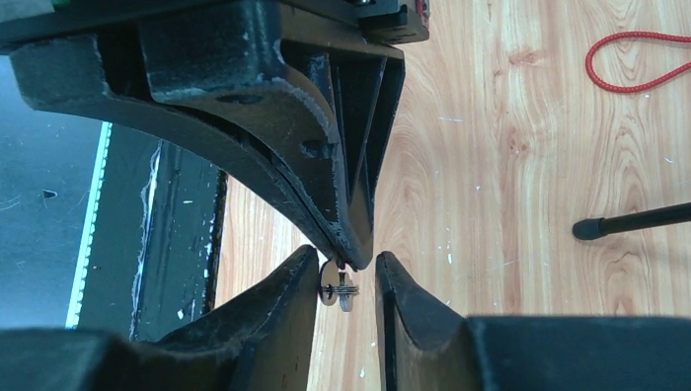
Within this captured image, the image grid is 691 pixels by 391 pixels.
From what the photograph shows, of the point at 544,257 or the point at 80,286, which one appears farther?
the point at 80,286

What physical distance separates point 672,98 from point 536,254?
200 millimetres

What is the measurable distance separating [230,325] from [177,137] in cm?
4.5

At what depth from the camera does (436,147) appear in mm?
399

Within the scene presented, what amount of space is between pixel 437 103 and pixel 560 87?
11.8cm

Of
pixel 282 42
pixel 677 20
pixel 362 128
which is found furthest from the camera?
pixel 677 20

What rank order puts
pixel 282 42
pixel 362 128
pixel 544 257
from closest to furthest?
pixel 282 42 < pixel 362 128 < pixel 544 257

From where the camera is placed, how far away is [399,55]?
13.8 cm

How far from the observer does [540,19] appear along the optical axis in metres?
0.417

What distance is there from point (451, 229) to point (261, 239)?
0.576ft

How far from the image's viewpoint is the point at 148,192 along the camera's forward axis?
417mm

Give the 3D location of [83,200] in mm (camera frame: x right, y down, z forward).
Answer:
(-257, 5, 423)

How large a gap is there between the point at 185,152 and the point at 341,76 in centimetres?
33.2

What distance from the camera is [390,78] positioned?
5.81 inches

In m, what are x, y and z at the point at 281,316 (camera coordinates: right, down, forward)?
(-0.013, 0.026, 0.090)

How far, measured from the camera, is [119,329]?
0.390 meters

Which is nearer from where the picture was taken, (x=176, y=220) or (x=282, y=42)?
(x=282, y=42)

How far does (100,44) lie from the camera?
6.9 cm

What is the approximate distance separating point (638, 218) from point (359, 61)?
0.292 m

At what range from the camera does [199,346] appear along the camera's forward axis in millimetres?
66

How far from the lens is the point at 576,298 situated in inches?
13.96

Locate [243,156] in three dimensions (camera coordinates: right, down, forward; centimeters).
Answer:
(-2.5, -1.0, 10.7)

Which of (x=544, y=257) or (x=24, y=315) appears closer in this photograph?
(x=544, y=257)
